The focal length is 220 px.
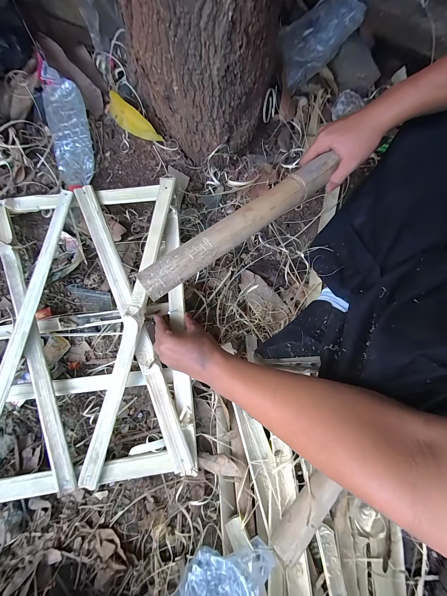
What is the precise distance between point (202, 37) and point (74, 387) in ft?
1.73

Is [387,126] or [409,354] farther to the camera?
[387,126]

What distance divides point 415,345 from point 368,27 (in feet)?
2.31

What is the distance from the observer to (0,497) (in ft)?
1.05

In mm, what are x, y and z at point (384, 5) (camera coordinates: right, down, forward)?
(332, -605, 460)

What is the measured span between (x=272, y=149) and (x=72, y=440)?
2.234 ft

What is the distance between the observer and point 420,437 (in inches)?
6.32

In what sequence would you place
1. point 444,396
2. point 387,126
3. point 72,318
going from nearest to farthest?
point 444,396 → point 387,126 → point 72,318

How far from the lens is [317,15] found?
0.47m

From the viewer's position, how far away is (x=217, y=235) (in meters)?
0.30

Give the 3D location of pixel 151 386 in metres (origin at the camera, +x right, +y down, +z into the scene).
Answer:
(-0.117, 0.142, 0.359)

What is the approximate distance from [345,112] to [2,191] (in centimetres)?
74.8

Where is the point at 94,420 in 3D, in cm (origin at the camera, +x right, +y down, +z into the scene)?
(-20.9, 20.0, 36.3)

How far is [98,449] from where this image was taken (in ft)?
1.09

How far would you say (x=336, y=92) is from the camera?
52.1 centimetres

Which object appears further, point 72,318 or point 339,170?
point 72,318

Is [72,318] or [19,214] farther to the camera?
[19,214]

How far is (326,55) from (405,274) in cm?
53.6

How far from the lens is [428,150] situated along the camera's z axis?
324 mm

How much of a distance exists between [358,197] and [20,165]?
66.2cm

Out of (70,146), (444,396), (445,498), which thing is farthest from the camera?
(70,146)

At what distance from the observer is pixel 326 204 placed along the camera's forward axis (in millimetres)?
465

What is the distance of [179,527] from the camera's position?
34.1cm
